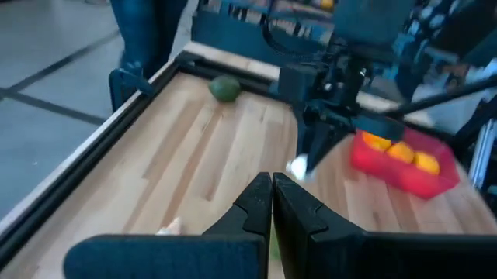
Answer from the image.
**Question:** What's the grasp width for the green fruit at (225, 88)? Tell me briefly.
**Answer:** roughly 6.2cm

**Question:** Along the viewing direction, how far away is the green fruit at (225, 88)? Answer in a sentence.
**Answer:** The depth is 54.9cm.

